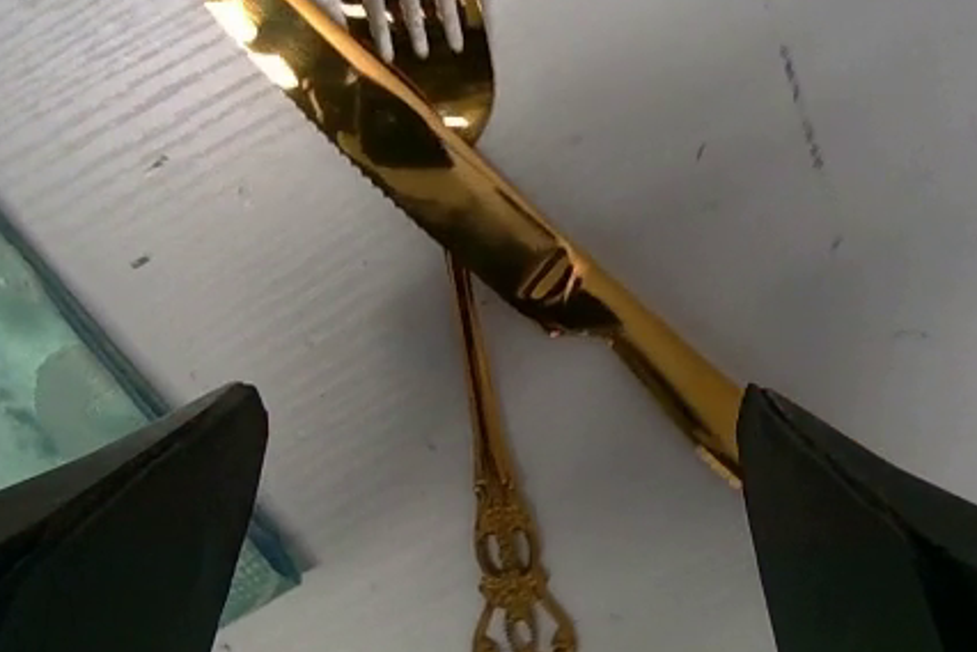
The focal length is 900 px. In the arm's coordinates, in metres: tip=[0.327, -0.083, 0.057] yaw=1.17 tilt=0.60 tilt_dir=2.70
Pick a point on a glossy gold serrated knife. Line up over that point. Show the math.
Glossy gold serrated knife: pixel (356, 99)
Where the gripper would land: (502, 320)
Offset right in the image ≈ -0.029 m
Offset up in the image ≈ 0.048 m
Image right, in the arm's axes = (cos(yaw), sin(yaw)) = (cos(1.17), sin(1.17)) = (0.390, 0.921)
Image up, in the arm's axes = (-sin(yaw), cos(yaw)) = (-0.921, 0.390)
Move = offset right * image right + offset up * image up = -0.029 * (0.390, 0.921) + 0.048 * (-0.921, 0.390) = (-0.056, -0.008) m
Target = tip + move = (0.327, -0.083) + (-0.056, -0.008) = (0.271, -0.091) m
Length of the move = sqrt((-0.056)^2 + (-0.008)^2) = 0.057 m
Already lined up (within 0.02 m)? 0.057 >= 0.02, so no
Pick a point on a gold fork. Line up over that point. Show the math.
Gold fork: pixel (524, 646)
Where the gripper would land: (502, 320)
Offset right in the image ≈ 0.005 m
Offset up in the image ≈ -0.086 m
Image right, in the arm's axes = (cos(yaw), sin(yaw)) = (cos(1.17), sin(1.17)) = (0.390, 0.921)
Image up, in the arm's axes = (-sin(yaw), cos(yaw)) = (-0.921, 0.390)
Move = offset right * image right + offset up * image up = 0.005 * (0.390, 0.921) + (-0.086) * (-0.921, 0.390) = (0.081, -0.029) m
Target = tip + move = (0.327, -0.083) + (0.081, -0.029) = (0.408, -0.112) m
Length of the move = sqrt(0.081^2 + (-0.029)^2) = 0.086 m
Already lined up (within 0.02 m)? 0.086 >= 0.02, so no
